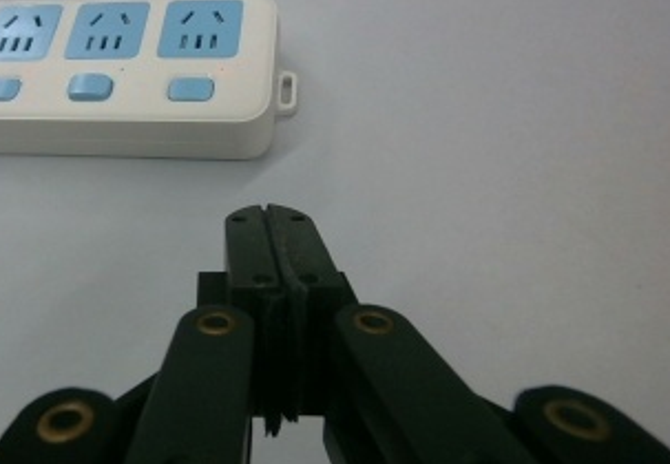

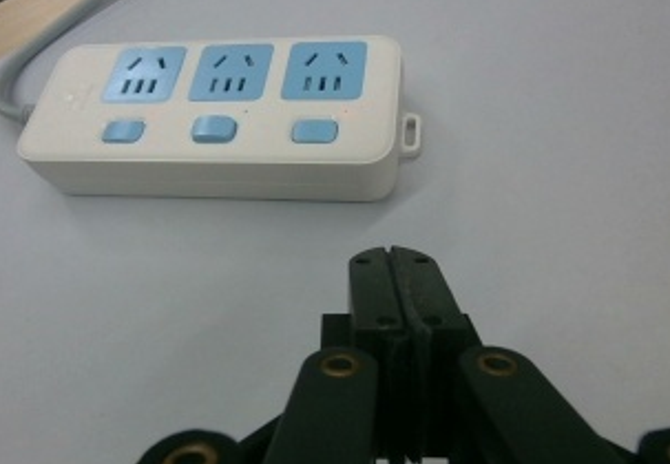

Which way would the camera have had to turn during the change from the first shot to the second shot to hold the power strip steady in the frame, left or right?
right
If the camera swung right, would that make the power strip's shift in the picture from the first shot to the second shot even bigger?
no
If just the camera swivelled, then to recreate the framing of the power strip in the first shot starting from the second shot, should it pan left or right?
right
